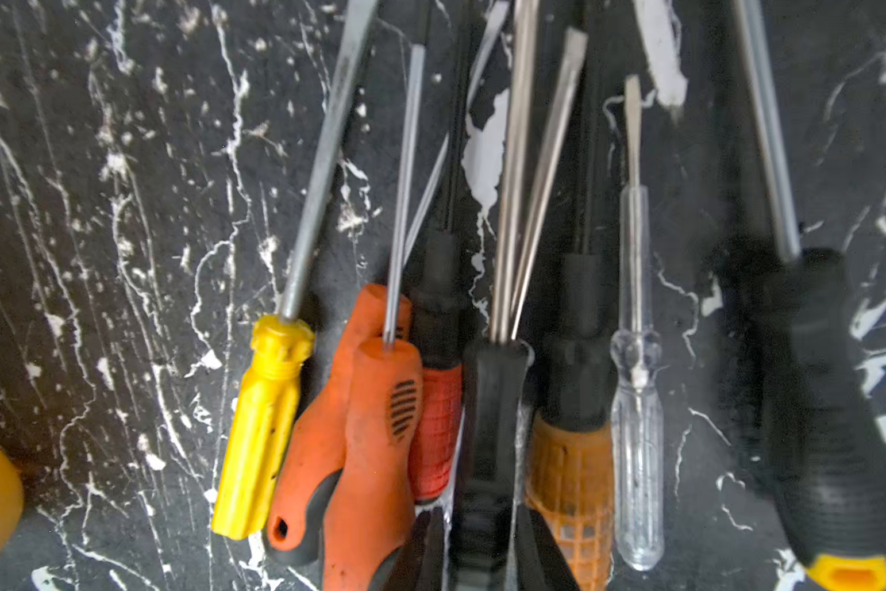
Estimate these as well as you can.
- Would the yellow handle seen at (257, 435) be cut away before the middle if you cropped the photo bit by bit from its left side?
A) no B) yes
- B) yes
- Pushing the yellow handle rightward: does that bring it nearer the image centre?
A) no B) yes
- B) yes
